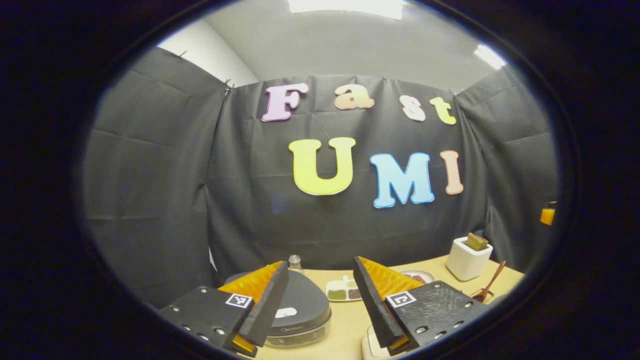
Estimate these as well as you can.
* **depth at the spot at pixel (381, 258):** 28.6 in
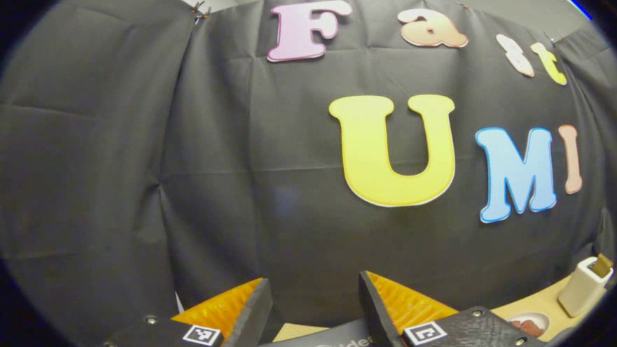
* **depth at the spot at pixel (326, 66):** 23.2 in
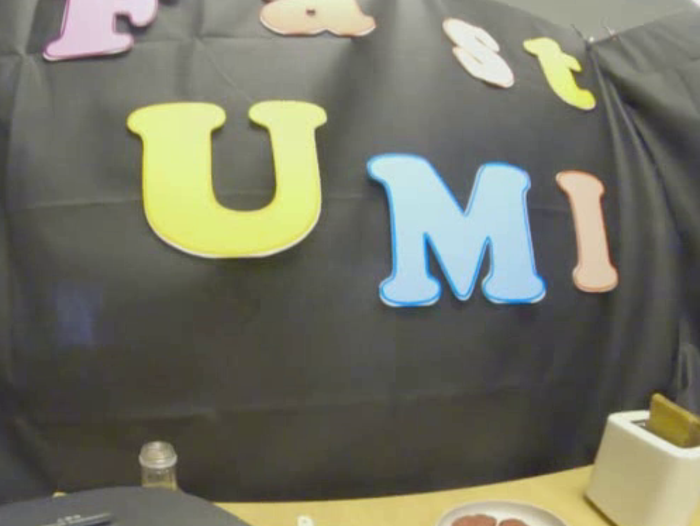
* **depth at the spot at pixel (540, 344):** 35.2 in
